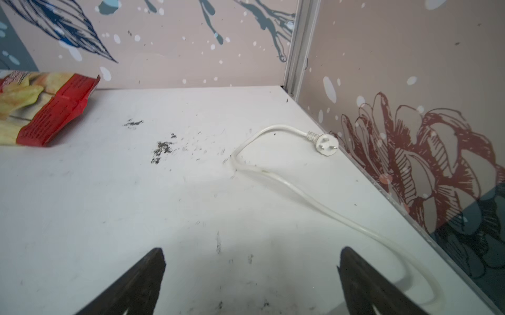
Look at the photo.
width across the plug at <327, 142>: 0.03 m.
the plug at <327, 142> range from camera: 0.28 m.
